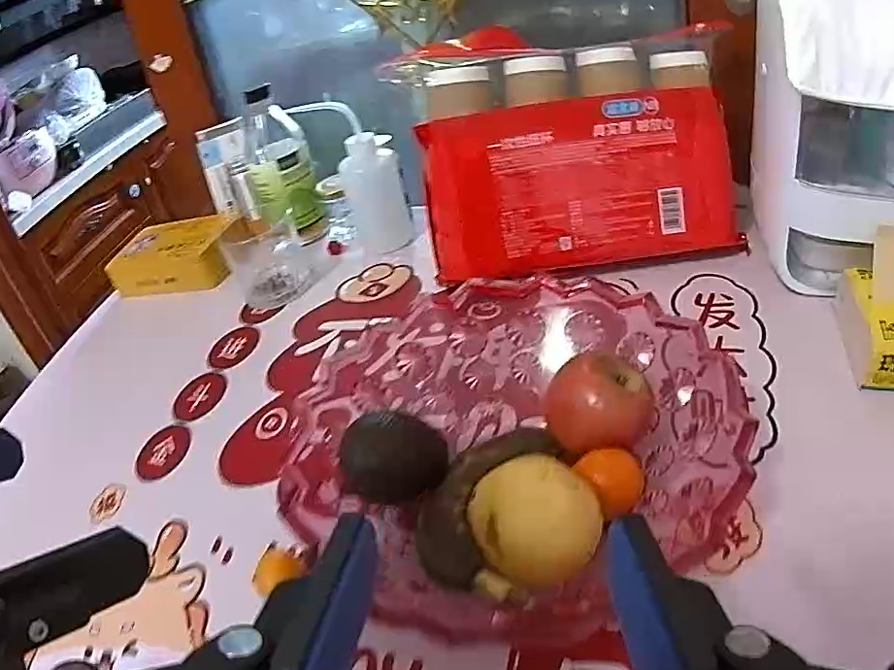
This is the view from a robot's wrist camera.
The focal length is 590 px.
The camera sees the small red fruit at (598,403) at a depth of 34.1 cm.
The width of the dark avocado at (393,456) is 6.5 cm.
The distance between the lens and the pink plate is 43.2 cm.
